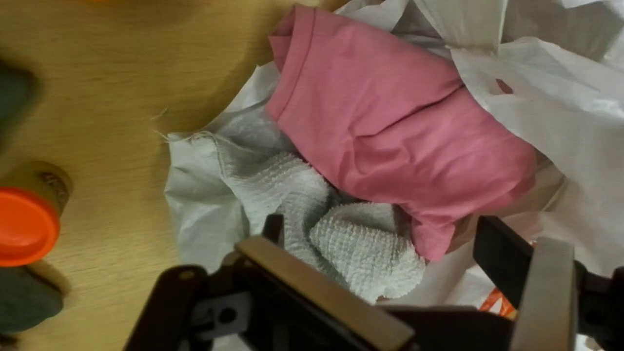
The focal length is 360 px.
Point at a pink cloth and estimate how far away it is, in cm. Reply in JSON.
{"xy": [378, 113], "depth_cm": 24.4}
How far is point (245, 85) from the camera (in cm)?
24.3
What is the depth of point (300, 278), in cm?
9.7
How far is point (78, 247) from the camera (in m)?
0.28
